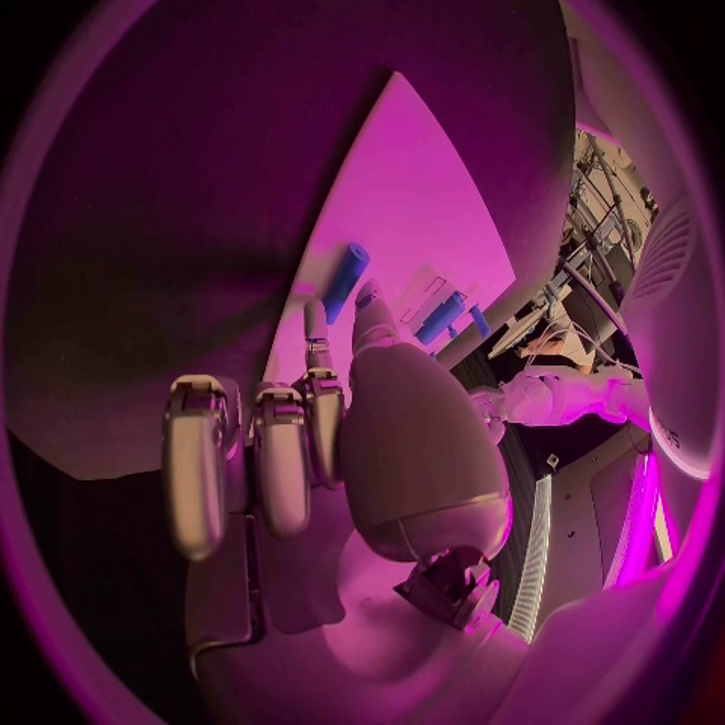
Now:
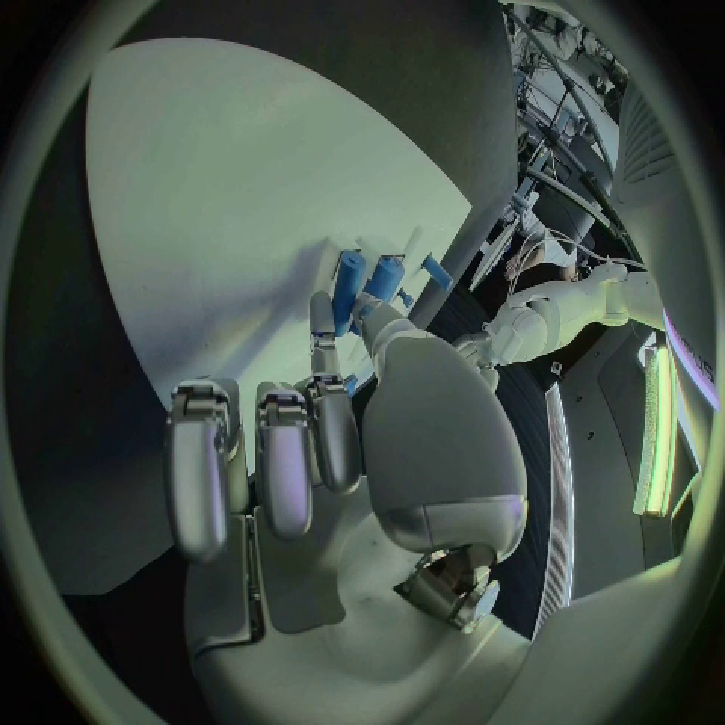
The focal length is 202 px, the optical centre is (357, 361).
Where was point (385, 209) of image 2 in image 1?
[466, 258]
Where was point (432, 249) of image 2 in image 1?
[478, 302]
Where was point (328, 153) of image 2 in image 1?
[456, 211]
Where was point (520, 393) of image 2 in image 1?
[514, 475]
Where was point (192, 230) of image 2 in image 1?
[384, 208]
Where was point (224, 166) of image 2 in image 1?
[415, 188]
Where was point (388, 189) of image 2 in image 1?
[472, 246]
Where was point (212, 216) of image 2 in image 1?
[396, 209]
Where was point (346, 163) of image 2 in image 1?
[460, 221]
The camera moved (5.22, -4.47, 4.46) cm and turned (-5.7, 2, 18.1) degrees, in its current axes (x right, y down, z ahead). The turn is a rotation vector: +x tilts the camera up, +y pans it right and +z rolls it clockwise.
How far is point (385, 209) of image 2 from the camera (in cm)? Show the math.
Same point in image 1: (466, 258)
Lens distortion: too large to triangulate
Estimated depth ≈ 13.3 cm
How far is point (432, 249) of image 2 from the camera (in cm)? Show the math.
Same point in image 1: (478, 302)
Lens distortion: too large to triangulate
Estimated depth ≈ 24.7 cm
